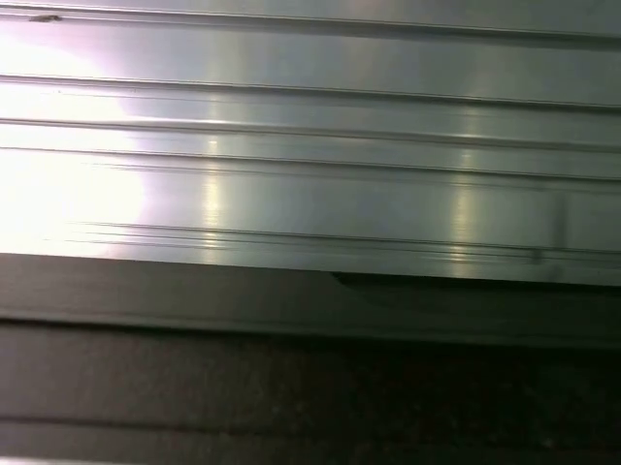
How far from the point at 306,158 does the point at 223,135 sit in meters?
0.049

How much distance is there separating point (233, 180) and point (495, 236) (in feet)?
0.552

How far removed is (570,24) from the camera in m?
0.206

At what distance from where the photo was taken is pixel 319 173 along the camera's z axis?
23.1 centimetres

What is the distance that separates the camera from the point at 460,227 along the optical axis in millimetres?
243

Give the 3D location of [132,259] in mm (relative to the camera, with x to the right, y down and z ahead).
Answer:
(-113, 13, 244)

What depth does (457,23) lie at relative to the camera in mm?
206

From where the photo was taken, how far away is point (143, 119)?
8.52 inches

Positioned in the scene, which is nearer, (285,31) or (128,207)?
(285,31)

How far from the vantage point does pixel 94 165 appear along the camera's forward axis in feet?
0.757

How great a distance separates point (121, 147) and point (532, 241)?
10.19 inches

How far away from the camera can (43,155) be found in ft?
0.752

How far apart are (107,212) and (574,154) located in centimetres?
28.4

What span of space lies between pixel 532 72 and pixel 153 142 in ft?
0.704

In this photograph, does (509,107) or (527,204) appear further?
(527,204)

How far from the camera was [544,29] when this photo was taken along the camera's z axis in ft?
0.675

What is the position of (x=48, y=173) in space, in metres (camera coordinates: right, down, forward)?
(-0.159, -0.039, 0.232)

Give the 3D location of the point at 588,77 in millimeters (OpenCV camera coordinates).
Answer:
(151, -87, 206)

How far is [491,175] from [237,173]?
15.4cm

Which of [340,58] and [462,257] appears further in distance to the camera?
[462,257]

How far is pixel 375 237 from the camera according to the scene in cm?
24.3
